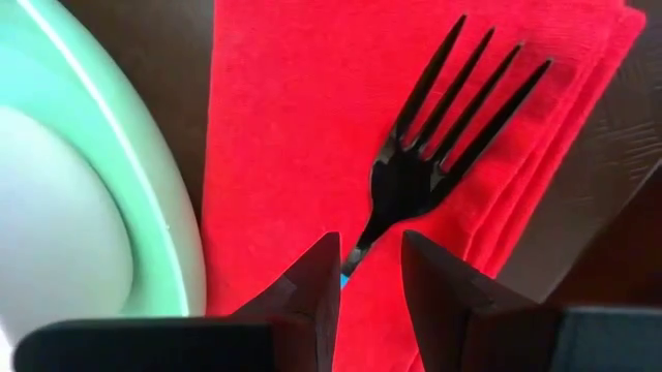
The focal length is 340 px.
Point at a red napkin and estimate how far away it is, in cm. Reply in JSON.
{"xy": [321, 60], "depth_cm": 10.5}
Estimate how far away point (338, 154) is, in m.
0.11
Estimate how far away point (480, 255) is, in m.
0.10
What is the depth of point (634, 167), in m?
0.09
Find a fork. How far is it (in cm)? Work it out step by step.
Position in the image: (412, 185)
Opposite edges: (391, 131), (458, 182)
Apparent size = √((458 - 391)² + (182 - 131)²) = 84 px
Physical size ≈ 2.6 cm
Distance = focal length · physical size / apparent size = 340 · 2.6 / 84 = 10.5 cm
